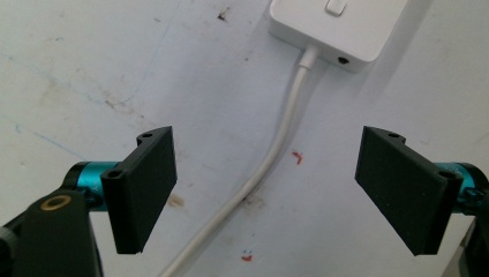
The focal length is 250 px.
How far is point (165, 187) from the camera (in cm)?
9.9
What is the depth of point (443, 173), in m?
0.070
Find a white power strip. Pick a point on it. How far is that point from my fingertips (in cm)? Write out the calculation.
Where the fingertips would meet: pixel (265, 155), depth ~ 11.4 cm
White power strip: pixel (347, 25), depth ~ 17.7 cm
Forward = object depth - fingertip depth = 17.7 - 11.4 = 6.3 cm
Right of the fingertips ~ 6.4 cm
Down from the fingertips ~ -8.8 cm
Straight-line distance = sqrt(forward**2 + right**2 + down**2) = sqrt(6.3**2 + 6.4**2 + (-8.8)**2) = 12.6 cm
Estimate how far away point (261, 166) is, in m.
0.212
